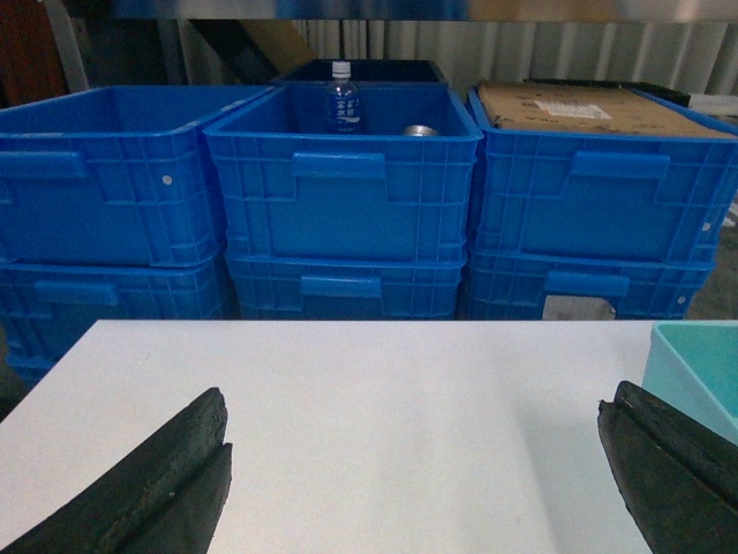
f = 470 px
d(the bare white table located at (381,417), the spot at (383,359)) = 8 centimetres
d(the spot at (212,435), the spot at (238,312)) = 61 centimetres
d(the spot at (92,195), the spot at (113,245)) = 6 centimetres
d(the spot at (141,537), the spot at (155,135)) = 50 centimetres
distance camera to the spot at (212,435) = 9 centimetres
